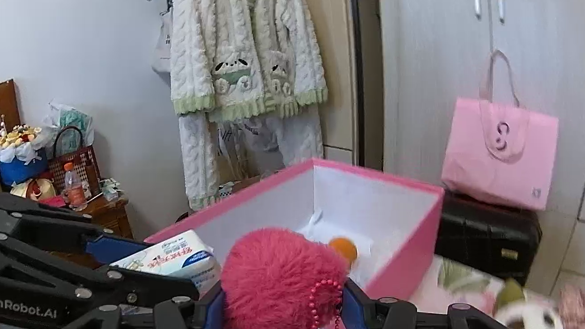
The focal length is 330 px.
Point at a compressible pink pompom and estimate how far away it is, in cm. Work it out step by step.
Position in the image: (271, 269)
Endpoints: (221, 277), (335, 307)
Apparent span = √((335 - 221)² + (307 - 277)²) = 118 px
Physical span ≈ 4.7 cm
Distance from the camera = focal length · physical span / apparent span = 330 · 4.7 / 118 = 13.1 cm
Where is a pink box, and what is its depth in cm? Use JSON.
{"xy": [388, 214], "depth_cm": 43.3}
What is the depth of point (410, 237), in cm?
28.7
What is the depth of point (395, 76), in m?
0.956
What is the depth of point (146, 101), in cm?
140.6
